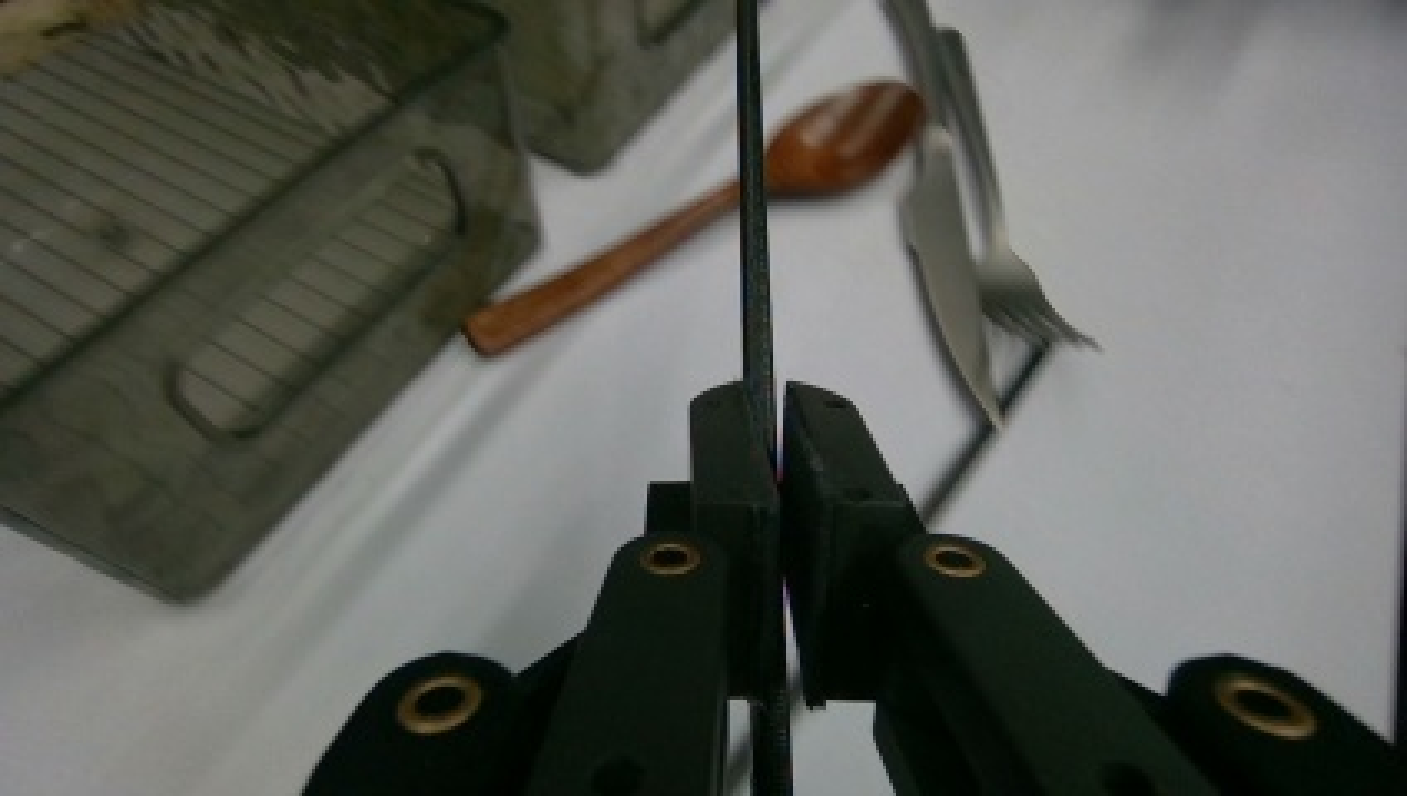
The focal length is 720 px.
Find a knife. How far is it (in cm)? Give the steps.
Location: (930, 210)
Edges: (904, 220), (960, 211)
Apparent span = sqrt((960 - 904)^2 + (220 - 211)^2) = 57 px
Actual span ≈ 2.1 cm
Distance = focal length * actual span / apparent span = 720 * 2.1 / 57 = 26.5 cm
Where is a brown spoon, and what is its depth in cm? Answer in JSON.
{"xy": [841, 140], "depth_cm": 25.1}
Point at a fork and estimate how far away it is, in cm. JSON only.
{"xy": [1017, 306], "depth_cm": 23.4}
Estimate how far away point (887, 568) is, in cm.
7.5
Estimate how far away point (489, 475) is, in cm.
20.6
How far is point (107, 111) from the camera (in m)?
0.277
